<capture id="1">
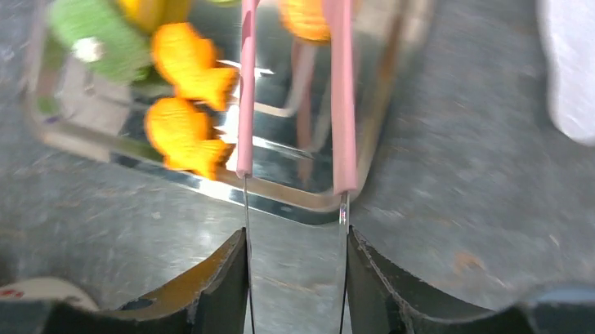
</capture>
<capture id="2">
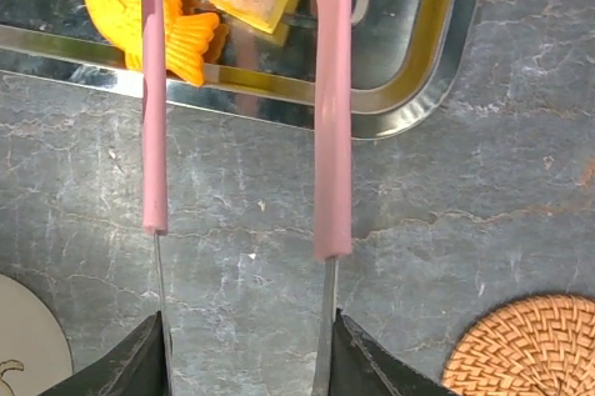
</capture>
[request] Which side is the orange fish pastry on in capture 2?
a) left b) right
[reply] a)
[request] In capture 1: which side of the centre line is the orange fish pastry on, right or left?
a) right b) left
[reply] b)
